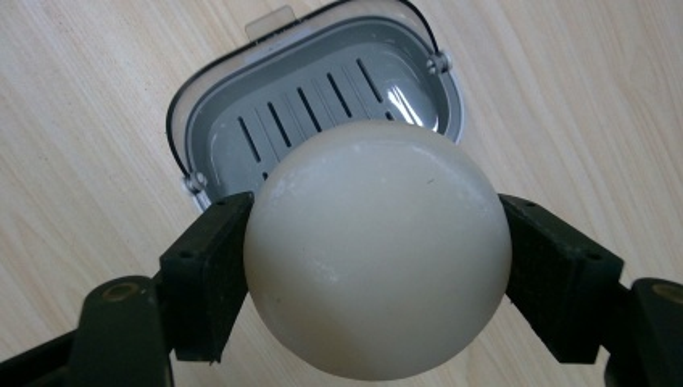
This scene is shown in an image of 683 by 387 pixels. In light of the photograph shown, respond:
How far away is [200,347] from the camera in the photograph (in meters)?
0.07

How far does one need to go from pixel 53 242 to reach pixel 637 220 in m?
0.36

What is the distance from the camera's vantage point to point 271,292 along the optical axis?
0.269ft

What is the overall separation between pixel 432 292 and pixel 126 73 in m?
0.20

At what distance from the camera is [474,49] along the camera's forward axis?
0.20 metres

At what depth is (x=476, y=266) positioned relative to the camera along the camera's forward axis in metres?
0.08

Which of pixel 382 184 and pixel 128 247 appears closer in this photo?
pixel 382 184

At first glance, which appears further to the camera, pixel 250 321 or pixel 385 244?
pixel 250 321

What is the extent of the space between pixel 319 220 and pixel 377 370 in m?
0.04

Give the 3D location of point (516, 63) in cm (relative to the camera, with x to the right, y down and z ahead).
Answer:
(10.4, -7.7, 20.7)

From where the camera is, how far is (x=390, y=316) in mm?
79

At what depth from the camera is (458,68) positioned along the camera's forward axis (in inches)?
8.06

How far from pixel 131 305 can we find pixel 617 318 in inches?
3.47

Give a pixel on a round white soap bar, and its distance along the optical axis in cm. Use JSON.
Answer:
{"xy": [377, 249], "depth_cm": 7.6}

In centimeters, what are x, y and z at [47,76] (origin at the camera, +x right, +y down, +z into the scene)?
(-16.1, -6.4, 19.1)

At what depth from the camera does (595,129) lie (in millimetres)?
216

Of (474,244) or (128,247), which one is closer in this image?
(474,244)

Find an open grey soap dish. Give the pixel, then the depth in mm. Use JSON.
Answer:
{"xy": [266, 121], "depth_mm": 172}

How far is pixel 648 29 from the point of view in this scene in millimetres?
210
